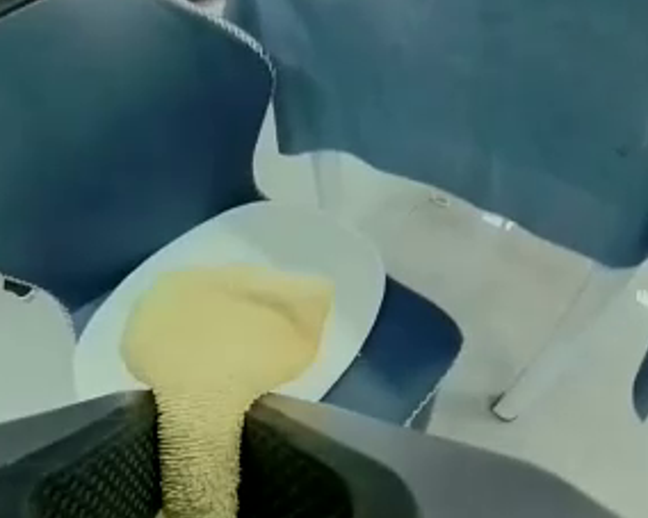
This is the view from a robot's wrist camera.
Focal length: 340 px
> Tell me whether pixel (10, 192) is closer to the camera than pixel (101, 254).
yep
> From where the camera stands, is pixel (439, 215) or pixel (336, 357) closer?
pixel (336, 357)
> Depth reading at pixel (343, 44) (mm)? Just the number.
415
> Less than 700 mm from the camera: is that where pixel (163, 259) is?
yep
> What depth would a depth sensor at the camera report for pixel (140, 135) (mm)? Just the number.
375
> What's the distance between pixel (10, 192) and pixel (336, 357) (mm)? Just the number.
410
